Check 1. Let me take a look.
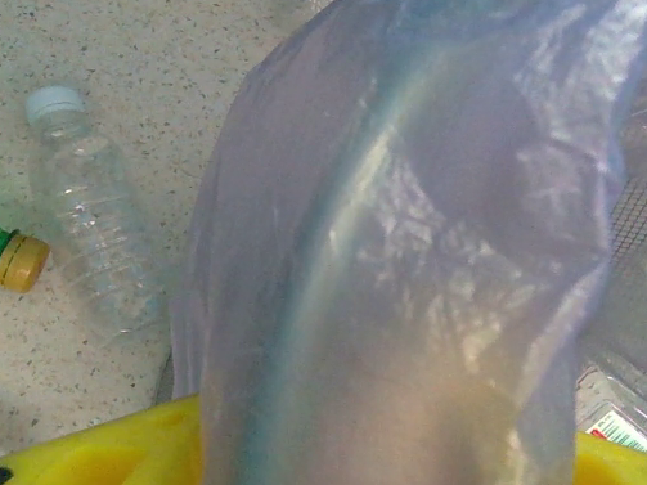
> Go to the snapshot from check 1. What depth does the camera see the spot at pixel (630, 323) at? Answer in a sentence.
The camera sees the spot at pixel (630, 323) at a depth of 0.232m.
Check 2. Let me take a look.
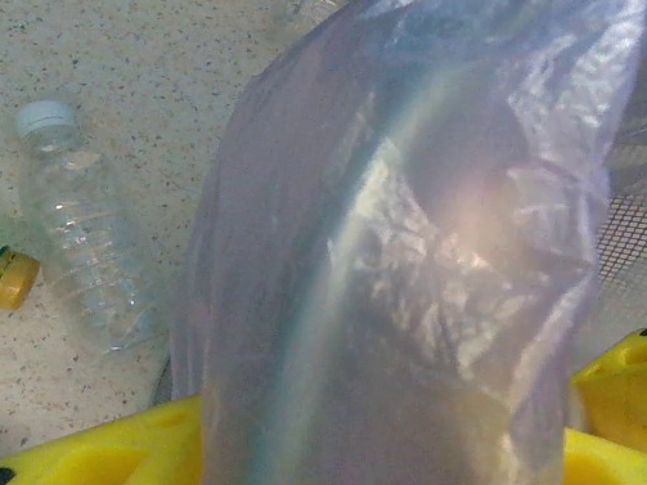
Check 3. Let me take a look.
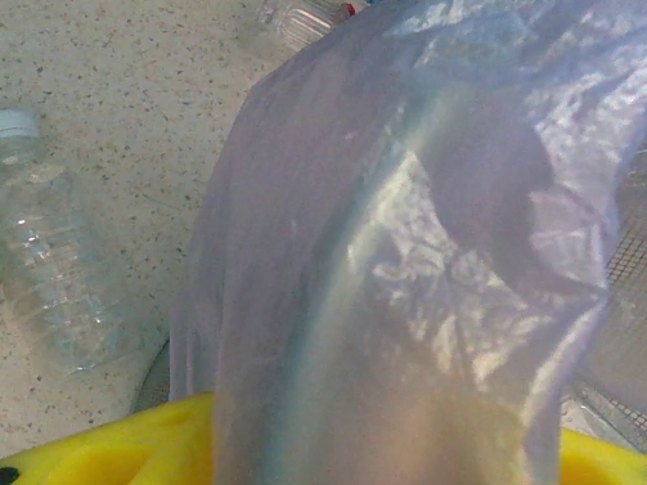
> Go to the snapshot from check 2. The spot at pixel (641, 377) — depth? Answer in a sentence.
Measured from the camera, the spot at pixel (641, 377) is 0.155m away.
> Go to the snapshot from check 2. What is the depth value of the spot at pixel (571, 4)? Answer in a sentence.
The spot at pixel (571, 4) lies at roughly 0.067m from the camera.
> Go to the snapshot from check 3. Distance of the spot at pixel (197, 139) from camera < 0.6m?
Yes.
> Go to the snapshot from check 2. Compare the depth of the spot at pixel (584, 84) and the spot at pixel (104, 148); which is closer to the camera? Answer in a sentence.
From the camera's viewpoint, the closer of the spot at pixel (584, 84) and the spot at pixel (104, 148) is the spot at pixel (584, 84).
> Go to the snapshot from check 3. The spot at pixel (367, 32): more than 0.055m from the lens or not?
Yes.
